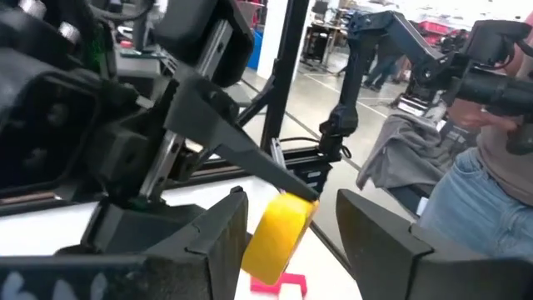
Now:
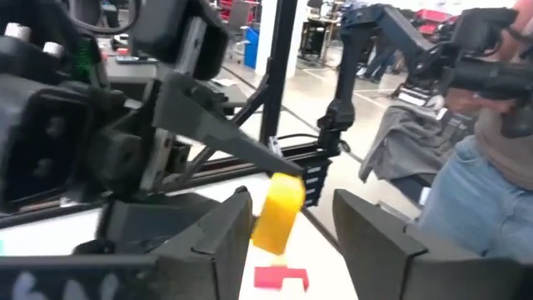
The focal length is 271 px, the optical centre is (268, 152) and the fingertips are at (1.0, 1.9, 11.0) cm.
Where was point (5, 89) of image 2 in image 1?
[6, 65]
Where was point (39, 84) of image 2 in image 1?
[45, 66]
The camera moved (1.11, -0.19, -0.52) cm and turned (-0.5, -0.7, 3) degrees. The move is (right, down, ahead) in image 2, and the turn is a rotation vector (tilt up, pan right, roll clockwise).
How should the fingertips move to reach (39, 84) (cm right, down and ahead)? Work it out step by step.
Match in image 1: (45, 66)
Lens distortion: small
Corrected for the turn = (45, 66) rotated by (0.5, 0.7, -3) degrees = (46, 76)
Shift in y = 76 − 84 = -8 px, too small to triangulate
Depth ≈ 10.3 cm
Right of the camera ≈ -8.9 cm
Down from the camera ≈ -2.6 cm
From the fingertips = (right, down, depth) − fingertips = (-8.9, -2.6, 10.3) − (1.0, 1.9, 11.0) = (-9.9, -4.5, -0.7) cm
Between the fingers? no
